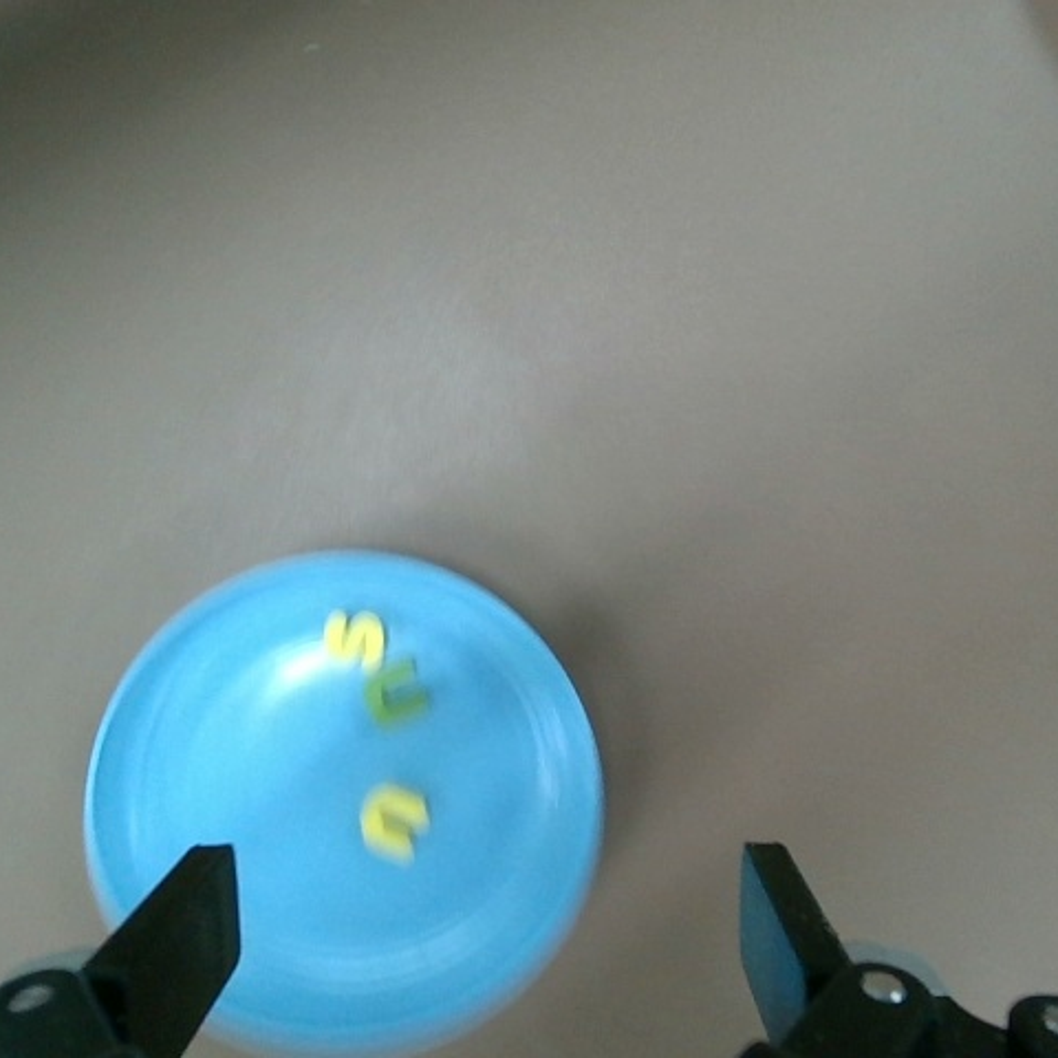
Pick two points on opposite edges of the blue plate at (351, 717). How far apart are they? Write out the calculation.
True size ~ 20.0 cm
Opposite edges: (87, 802), (600, 802)
Size in the image = 600 - 87 = 513 px
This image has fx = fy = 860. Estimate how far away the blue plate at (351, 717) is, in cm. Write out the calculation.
Depth = focal length * true size / size in the image = 860 * 20.0 / 513 = 33.5 cm
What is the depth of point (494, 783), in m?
0.358
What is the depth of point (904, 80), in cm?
37.4
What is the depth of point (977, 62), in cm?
37.8
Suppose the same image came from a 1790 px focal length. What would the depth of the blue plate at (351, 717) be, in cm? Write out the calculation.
Depth = focal length * true size / size in the image = 1790 * 20.0 / 513 = 69.8 cm
